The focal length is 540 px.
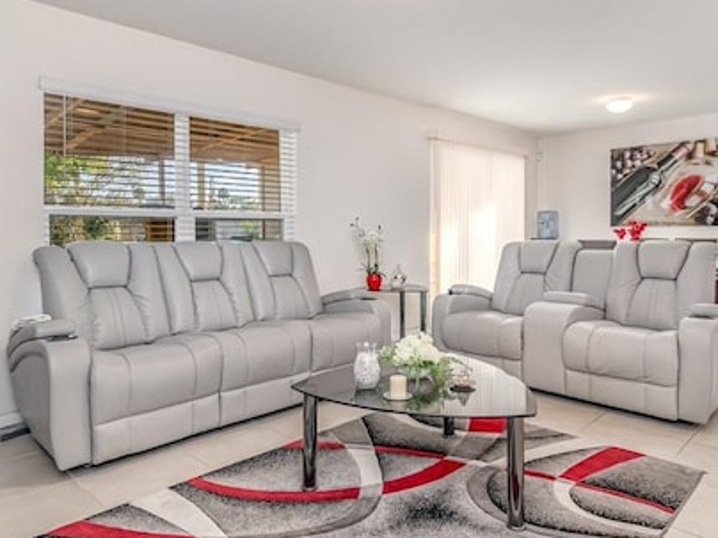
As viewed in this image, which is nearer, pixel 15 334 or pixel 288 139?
pixel 15 334

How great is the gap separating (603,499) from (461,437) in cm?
83

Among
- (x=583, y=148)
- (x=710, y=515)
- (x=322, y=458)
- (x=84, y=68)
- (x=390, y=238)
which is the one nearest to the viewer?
(x=710, y=515)

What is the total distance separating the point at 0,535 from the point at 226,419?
45.9 inches

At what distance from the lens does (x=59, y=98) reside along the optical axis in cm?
330

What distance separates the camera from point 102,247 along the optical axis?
3259mm

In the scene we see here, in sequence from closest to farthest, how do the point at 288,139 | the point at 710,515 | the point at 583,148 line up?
the point at 710,515 → the point at 288,139 → the point at 583,148

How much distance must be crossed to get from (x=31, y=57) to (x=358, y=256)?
287 centimetres

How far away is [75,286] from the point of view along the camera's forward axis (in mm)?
3055

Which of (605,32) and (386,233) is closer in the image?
(605,32)

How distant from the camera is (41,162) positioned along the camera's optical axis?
3231 mm

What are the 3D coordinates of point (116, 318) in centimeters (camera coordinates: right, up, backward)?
(-135, -27, -312)

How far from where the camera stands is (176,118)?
3.82 metres

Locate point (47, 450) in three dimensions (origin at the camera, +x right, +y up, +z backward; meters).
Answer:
(-1.48, -0.86, -2.69)

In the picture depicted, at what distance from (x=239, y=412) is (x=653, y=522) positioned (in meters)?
2.09

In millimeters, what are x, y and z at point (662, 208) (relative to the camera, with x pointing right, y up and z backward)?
(3534, 709, -6187)

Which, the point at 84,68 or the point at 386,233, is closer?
the point at 84,68

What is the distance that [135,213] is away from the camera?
11.9 feet

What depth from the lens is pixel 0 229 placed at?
3108mm

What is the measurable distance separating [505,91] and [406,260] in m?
1.89

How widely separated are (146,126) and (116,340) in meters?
1.47

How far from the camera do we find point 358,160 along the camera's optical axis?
500 centimetres

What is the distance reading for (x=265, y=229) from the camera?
14.5ft
